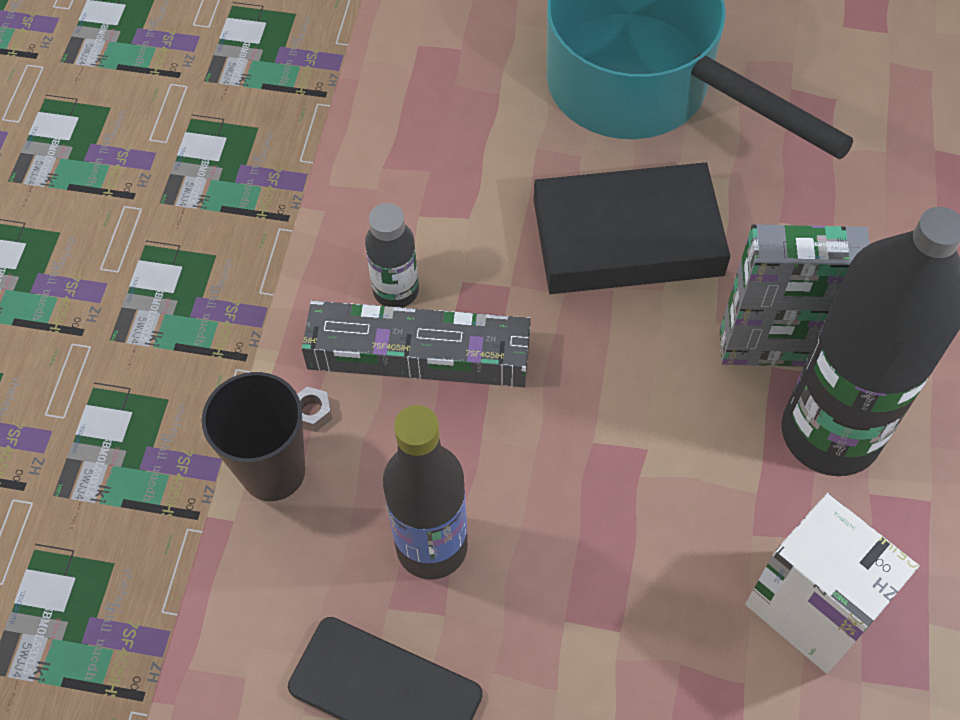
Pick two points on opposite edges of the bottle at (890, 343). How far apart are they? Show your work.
Actual size ≈ 8.4 cm
Opposite edges: (827, 314), (936, 364)
Apparent size = √((936 − 827)² + (364 − 314)²) = 120 px
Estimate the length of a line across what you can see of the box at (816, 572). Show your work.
Actual size ≈ 8.1 cm
Opposite edges: (782, 543), (873, 620)
Apparent size = √((873 − 782)² + (620 − 543)²) = 119 px
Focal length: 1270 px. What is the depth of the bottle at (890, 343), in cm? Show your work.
Depth = focal length × actual size / apparent size = 1270 × 8.4 / 120 = 88.9 cm
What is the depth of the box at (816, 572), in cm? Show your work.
Depth = focal length × actual size / apparent size = 1270 × 8.1 / 119 = 86.4 cm
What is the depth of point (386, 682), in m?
0.994
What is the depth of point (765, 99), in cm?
114.0
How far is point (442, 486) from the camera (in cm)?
90.8
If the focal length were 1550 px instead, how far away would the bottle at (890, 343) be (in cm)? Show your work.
Depth = focal length × actual size / apparent size = 1550 × 8.4 / 120 = 108.5 cm
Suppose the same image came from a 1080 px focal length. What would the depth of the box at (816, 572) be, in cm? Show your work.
Depth = focal length × actual size / apparent size = 1080 × 8.1 / 119 = 73.5 cm
